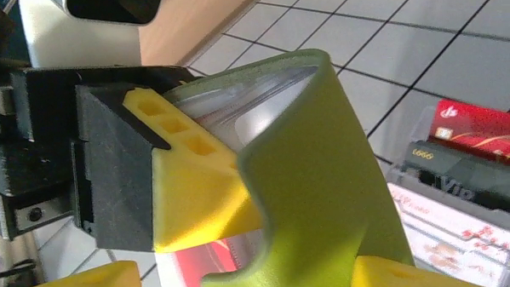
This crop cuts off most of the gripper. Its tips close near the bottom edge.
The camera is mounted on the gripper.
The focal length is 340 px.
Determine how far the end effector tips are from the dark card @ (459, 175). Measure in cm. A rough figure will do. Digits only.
24
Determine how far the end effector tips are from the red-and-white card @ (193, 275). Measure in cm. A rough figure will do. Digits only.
5
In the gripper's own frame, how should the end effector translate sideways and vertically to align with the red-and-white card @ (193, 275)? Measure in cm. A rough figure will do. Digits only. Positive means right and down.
-2, 3
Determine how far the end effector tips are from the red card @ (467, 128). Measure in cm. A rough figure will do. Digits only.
25
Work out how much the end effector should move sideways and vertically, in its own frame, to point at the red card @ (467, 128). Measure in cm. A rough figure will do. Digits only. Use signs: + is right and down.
18, 3
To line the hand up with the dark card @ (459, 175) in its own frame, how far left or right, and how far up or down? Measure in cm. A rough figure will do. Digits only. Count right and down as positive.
17, 6
